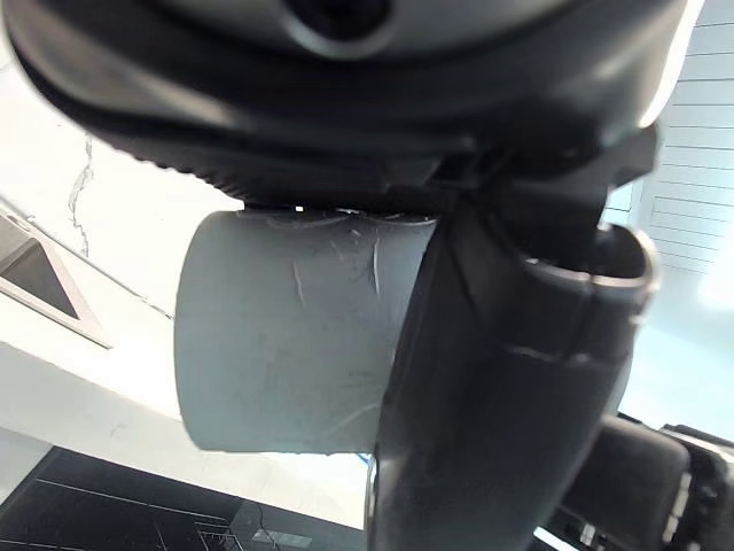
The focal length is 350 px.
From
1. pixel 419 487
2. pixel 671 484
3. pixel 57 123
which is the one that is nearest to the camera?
pixel 419 487

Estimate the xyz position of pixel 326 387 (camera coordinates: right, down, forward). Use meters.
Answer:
(-0.012, 0.022, 0.077)

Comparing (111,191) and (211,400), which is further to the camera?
(111,191)

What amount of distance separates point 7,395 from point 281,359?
21.4 cm

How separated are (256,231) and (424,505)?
0.222 feet

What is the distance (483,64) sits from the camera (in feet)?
0.147

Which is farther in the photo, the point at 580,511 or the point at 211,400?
the point at 580,511

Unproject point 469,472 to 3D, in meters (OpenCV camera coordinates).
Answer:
(0.016, 0.034, 0.063)

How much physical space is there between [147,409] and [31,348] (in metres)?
0.079

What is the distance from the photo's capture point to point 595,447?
14.5 centimetres

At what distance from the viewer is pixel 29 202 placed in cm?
58.0

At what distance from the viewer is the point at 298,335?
0.077 m

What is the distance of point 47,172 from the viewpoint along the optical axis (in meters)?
0.587

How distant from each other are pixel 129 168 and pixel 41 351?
2.038 ft

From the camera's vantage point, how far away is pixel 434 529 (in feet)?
0.228

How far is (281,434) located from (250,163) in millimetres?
58

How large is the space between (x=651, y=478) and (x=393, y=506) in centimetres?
11.7

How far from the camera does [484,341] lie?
2.22 inches

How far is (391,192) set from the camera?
66 mm

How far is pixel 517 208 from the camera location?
0.177 ft

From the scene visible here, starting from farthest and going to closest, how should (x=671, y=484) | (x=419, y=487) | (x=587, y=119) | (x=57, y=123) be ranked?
(x=57, y=123)
(x=671, y=484)
(x=419, y=487)
(x=587, y=119)

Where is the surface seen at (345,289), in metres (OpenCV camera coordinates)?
(-0.008, 0.000, 0.077)

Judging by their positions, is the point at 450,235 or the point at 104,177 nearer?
the point at 450,235
